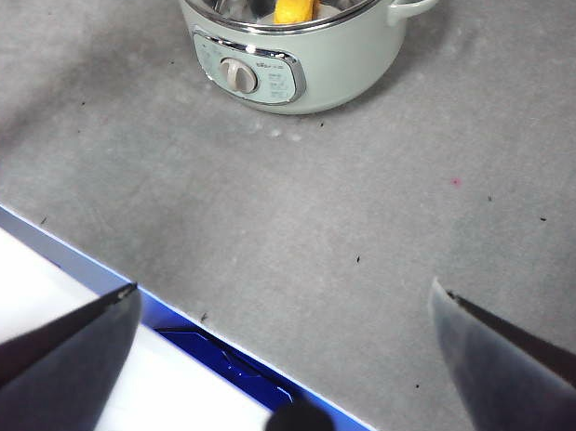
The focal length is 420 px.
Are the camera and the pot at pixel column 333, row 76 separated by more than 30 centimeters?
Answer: Yes.
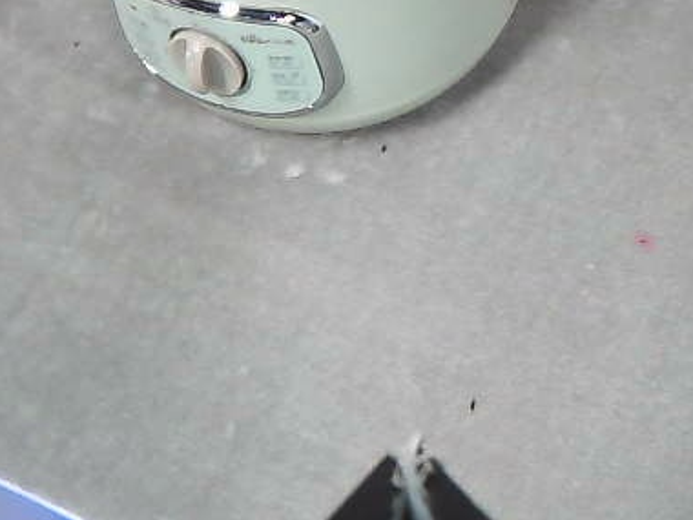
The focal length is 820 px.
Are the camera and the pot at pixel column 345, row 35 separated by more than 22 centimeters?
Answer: Yes.
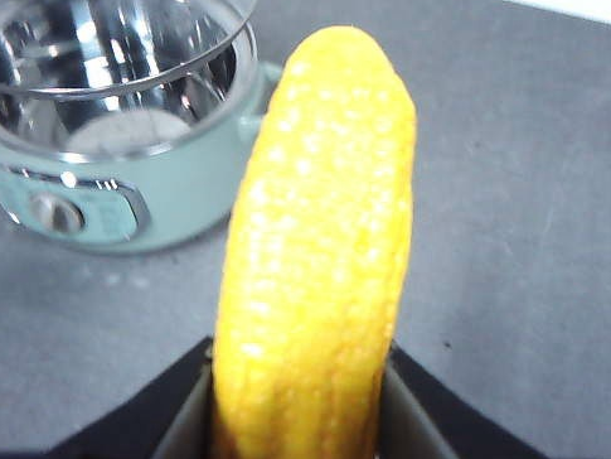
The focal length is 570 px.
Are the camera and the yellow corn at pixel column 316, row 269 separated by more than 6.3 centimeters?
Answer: Yes.
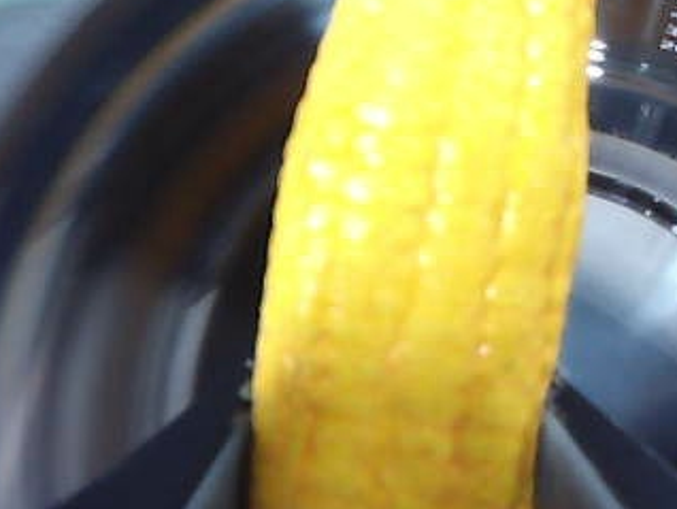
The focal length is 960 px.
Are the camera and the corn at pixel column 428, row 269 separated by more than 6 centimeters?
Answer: Yes.
